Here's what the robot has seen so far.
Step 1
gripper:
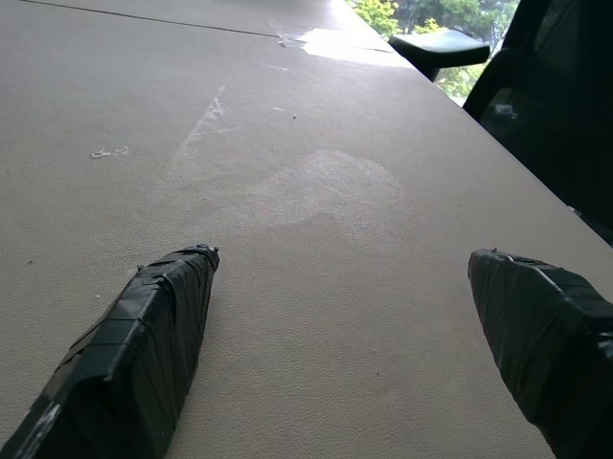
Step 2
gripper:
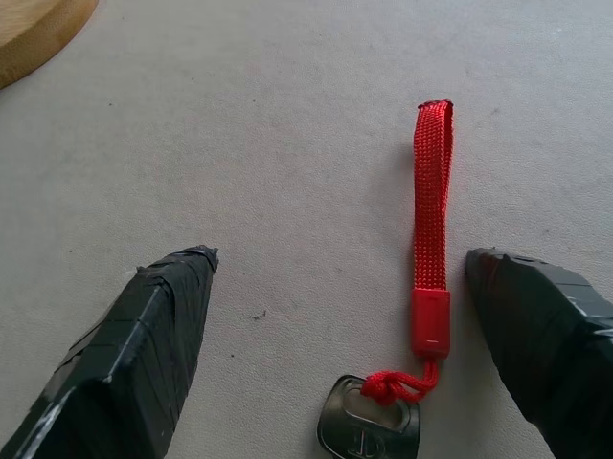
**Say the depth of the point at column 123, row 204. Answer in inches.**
4.7

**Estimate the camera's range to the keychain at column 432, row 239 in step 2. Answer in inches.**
4.0

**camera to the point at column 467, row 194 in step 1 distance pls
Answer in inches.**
7.5

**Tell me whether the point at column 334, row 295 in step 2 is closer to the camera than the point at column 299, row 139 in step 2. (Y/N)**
Y

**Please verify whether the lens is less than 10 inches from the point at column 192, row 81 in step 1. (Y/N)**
Y

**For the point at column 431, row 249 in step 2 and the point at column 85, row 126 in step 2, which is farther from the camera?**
point at column 85, row 126 in step 2

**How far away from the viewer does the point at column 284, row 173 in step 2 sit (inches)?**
4.7

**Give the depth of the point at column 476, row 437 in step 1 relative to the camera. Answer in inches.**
3.7

